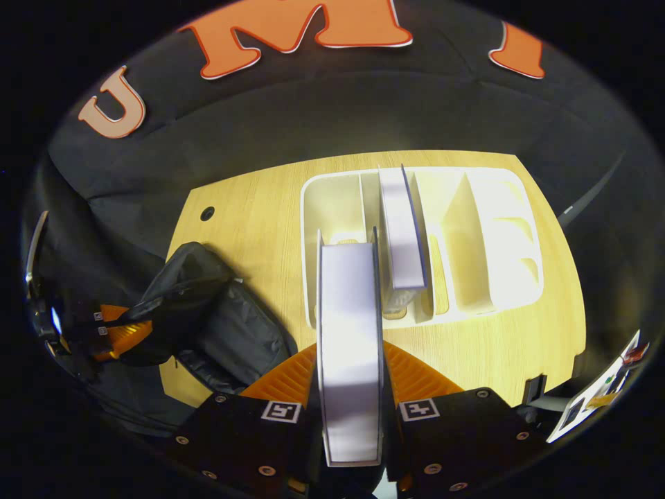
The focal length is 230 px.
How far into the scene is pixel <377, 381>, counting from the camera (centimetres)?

9.3 cm

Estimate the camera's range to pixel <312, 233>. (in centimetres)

33.4 cm

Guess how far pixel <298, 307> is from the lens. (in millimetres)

411 mm

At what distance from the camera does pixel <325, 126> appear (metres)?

0.427 m

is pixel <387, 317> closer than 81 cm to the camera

yes

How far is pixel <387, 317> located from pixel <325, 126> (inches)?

18.1 in

